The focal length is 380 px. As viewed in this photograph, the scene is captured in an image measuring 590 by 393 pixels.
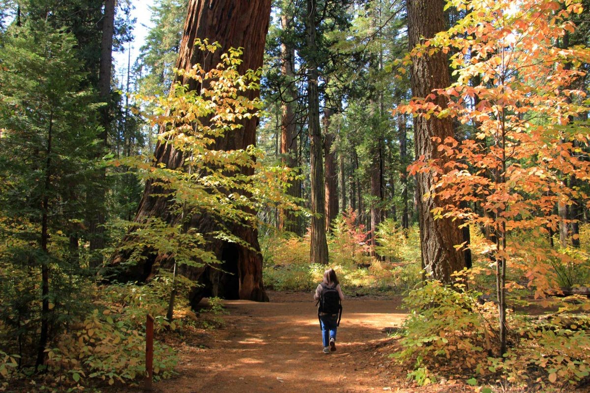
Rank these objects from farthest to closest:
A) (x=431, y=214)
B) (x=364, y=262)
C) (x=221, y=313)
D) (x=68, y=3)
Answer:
(x=364, y=262), (x=68, y=3), (x=221, y=313), (x=431, y=214)

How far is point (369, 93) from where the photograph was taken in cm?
1897

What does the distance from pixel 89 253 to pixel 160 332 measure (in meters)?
2.30

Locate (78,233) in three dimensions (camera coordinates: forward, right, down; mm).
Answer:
(4281, -2454, 415)

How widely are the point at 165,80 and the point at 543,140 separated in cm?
2614

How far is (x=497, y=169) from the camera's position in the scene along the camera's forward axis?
4.29m

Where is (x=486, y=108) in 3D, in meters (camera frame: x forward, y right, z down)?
(4.17, 2.11, -0.97)

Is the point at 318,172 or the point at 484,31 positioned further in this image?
the point at 318,172

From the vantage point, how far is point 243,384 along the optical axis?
184 inches

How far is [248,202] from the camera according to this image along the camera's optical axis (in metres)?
6.02

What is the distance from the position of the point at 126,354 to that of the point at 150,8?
95.2 feet

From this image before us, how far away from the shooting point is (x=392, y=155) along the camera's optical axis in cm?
2306

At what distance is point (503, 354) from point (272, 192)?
12.5 ft

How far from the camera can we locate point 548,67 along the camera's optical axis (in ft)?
14.4

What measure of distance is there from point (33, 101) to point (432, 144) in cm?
526

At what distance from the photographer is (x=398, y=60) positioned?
463 centimetres

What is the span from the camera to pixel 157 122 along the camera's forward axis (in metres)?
5.70

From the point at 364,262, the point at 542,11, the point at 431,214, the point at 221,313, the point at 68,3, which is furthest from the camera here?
the point at 364,262

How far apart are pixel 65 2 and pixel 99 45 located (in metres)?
1.91

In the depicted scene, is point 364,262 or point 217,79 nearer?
point 217,79

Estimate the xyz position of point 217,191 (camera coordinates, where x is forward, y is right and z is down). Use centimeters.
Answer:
(601, -123, -7)

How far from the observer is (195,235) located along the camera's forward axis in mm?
5887

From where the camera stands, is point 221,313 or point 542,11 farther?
point 221,313
